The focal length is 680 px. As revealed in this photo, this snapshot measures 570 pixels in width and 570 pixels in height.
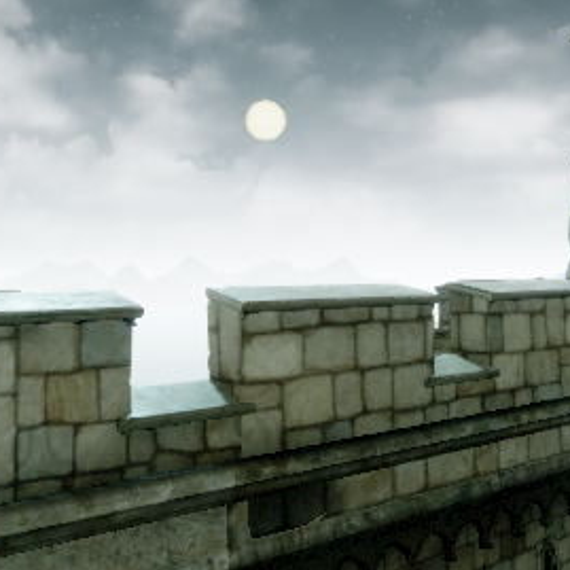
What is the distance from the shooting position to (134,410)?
5.12m

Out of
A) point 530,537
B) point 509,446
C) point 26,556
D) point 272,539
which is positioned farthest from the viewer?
point 530,537

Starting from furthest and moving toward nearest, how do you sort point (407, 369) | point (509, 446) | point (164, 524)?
point (509, 446), point (407, 369), point (164, 524)

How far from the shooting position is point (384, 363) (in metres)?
6.27

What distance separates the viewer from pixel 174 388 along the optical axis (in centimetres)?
567

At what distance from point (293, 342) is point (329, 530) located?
165cm

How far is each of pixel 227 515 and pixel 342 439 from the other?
3.95 ft

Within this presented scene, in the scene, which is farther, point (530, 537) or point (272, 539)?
point (530, 537)

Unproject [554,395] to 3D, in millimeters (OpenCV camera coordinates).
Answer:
(3065, 1248, 7680)

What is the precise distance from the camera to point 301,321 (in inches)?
227

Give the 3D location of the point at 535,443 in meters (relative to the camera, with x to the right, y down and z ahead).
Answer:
(2.76, 1.74, 7.47)

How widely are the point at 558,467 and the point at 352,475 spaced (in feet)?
9.78

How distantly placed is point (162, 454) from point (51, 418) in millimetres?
863

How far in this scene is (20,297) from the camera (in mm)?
4915

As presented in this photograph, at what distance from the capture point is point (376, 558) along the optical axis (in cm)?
645

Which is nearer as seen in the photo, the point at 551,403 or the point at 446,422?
the point at 446,422

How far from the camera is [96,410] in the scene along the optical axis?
4.84 m

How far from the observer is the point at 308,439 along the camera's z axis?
19.0 ft

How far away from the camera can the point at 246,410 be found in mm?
5449

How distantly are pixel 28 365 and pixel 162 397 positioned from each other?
1.17 metres

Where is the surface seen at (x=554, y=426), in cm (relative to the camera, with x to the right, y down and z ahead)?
(300, 157, 753)

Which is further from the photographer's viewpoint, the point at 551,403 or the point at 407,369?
the point at 551,403

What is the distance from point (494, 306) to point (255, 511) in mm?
3348
